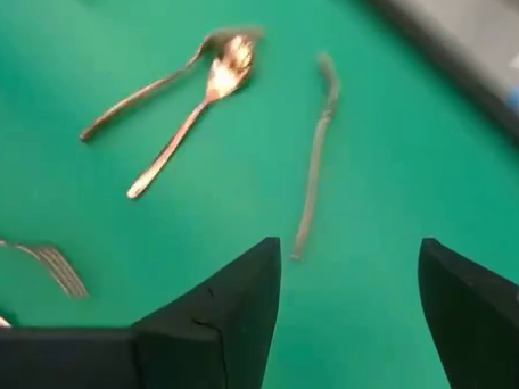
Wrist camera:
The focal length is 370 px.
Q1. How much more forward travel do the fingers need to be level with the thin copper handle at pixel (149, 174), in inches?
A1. About 7.3 inches.

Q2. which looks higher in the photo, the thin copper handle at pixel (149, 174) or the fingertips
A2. The thin copper handle at pixel (149, 174).

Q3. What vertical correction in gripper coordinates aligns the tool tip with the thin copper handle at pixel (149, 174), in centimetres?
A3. Down 4.0 centimetres.

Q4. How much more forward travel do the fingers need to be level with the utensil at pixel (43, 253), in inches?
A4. About 5.7 inches.

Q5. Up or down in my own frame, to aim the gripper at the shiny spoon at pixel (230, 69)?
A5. Up.

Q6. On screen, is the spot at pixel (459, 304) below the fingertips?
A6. Yes.

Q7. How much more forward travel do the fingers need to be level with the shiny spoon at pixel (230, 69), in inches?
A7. About 9.5 inches.

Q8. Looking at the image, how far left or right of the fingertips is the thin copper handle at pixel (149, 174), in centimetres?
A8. Left 14.5 centimetres.

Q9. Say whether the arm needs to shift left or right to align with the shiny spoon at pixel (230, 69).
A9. Left.

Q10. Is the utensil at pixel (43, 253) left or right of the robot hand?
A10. Left.

